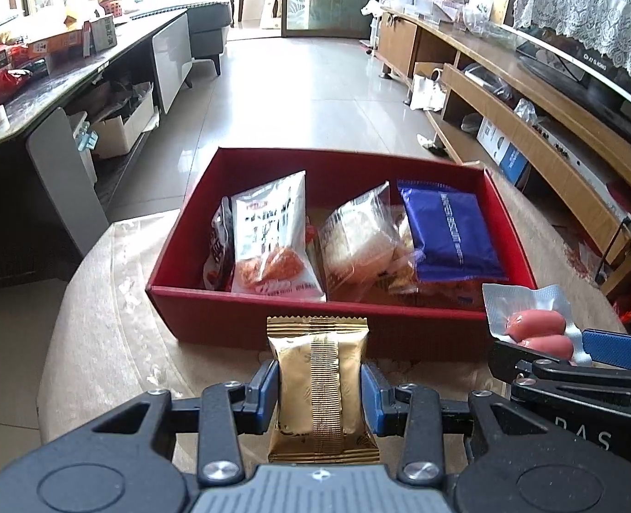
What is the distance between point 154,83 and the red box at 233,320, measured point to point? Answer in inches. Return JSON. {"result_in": 36.2}
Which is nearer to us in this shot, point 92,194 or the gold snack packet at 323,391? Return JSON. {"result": "gold snack packet at 323,391"}
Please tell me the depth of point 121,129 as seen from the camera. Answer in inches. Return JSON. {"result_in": 25.5}
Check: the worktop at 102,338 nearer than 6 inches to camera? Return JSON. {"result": false}
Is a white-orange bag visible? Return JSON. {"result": true}
